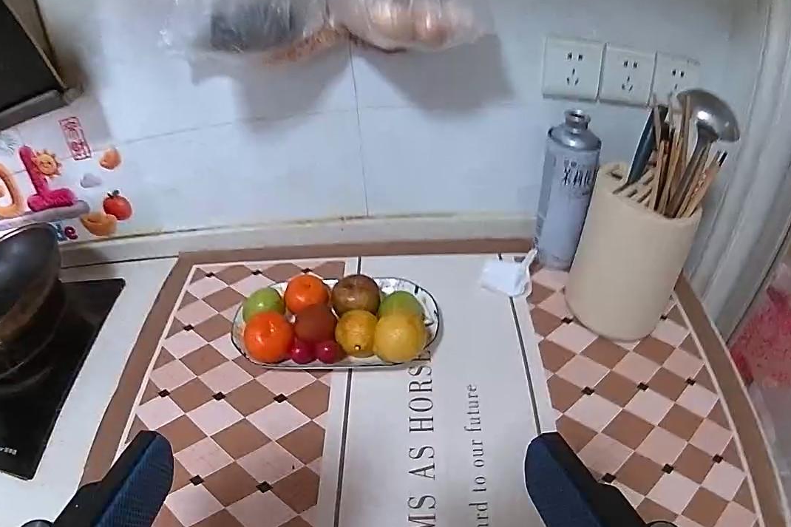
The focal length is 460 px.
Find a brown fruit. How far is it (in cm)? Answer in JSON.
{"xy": [356, 291], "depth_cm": 58.3}
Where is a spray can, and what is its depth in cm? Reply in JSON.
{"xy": [574, 148], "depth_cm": 52.5}
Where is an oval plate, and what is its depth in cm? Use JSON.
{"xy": [434, 331], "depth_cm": 57.0}
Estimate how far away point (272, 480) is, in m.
0.477
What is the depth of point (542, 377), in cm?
53.0
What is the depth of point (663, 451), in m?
0.428
